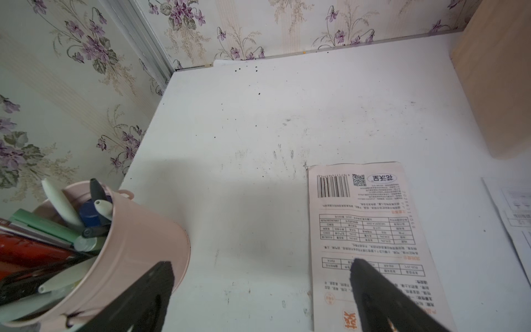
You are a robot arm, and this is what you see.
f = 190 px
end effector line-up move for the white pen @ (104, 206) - Left by 11 cm and up by 0 cm
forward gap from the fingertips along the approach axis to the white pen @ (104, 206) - 5 cm
